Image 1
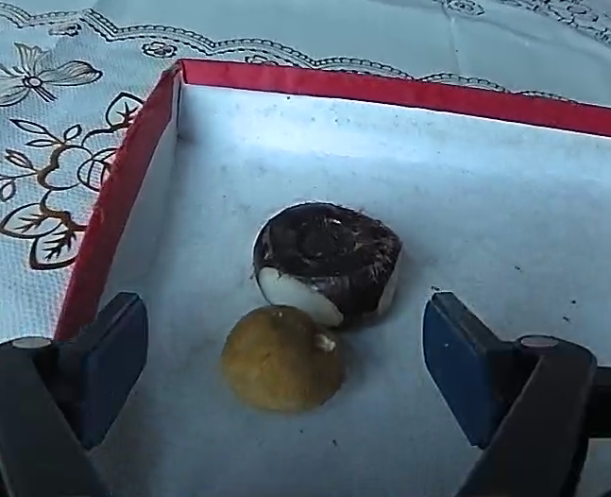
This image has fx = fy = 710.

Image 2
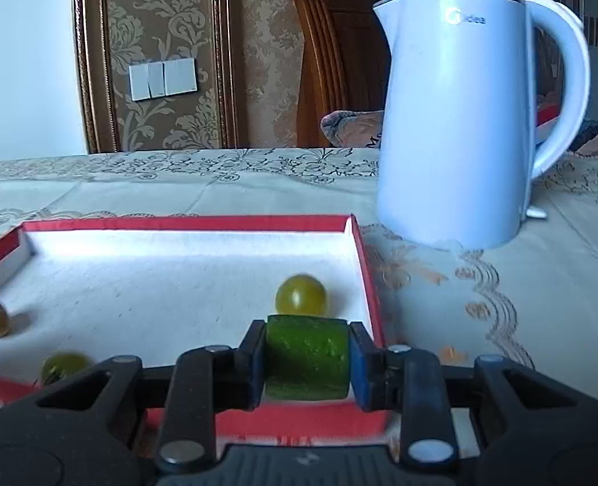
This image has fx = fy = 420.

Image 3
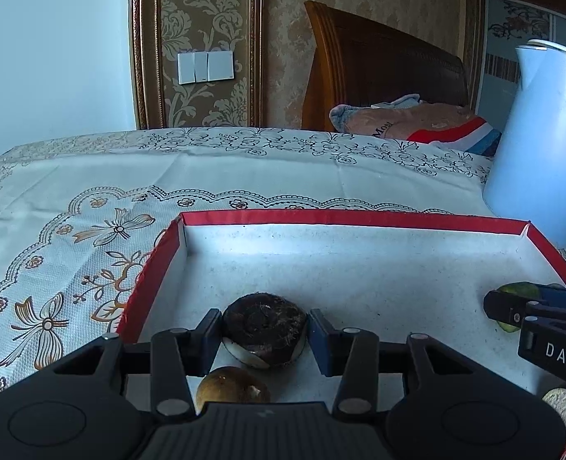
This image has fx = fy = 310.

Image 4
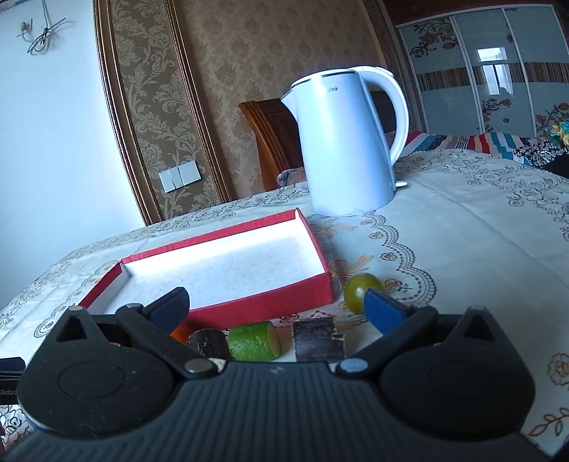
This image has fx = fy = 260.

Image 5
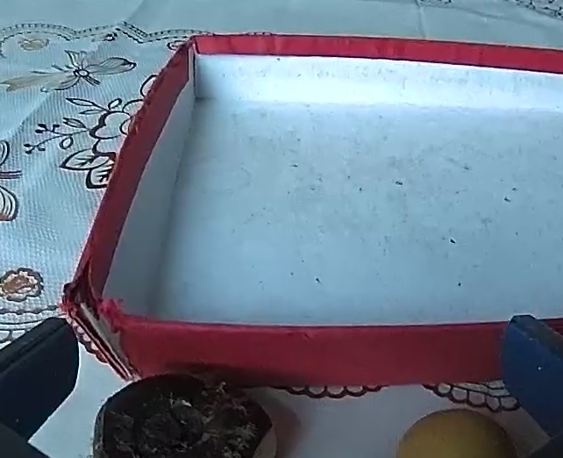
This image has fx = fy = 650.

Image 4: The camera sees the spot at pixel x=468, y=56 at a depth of 2.056 m.
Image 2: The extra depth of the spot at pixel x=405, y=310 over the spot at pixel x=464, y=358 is 0.048 m.
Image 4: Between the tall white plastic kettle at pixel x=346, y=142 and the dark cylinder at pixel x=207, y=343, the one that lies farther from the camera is the tall white plastic kettle.
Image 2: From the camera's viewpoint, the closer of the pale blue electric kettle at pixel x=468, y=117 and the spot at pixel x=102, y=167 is the pale blue electric kettle at pixel x=468, y=117.
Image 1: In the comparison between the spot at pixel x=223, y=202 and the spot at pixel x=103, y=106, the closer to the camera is the spot at pixel x=223, y=202.
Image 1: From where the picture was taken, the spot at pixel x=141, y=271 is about 0.209 m away.
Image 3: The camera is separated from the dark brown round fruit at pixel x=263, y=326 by 0.138 m.
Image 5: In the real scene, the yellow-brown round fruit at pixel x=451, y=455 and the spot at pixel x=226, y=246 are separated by 0.120 m, point to point.
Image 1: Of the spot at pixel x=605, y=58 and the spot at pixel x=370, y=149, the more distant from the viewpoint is the spot at pixel x=605, y=58.
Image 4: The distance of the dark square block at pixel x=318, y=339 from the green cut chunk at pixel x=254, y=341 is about 0.046 m.
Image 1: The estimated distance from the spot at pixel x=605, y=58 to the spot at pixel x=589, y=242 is 0.218 m.
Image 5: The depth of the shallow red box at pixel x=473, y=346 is 0.171 m.
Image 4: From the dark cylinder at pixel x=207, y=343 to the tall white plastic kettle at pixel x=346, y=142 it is 0.335 m.
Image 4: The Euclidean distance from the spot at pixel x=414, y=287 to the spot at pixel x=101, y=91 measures 1.199 m.
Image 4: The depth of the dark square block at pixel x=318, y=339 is 0.156 m.
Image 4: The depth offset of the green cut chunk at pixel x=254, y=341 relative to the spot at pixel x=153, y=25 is -0.700 m.
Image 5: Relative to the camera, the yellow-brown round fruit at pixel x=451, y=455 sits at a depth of 0.144 m.
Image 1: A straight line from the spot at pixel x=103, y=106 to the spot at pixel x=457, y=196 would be 0.151 m long.
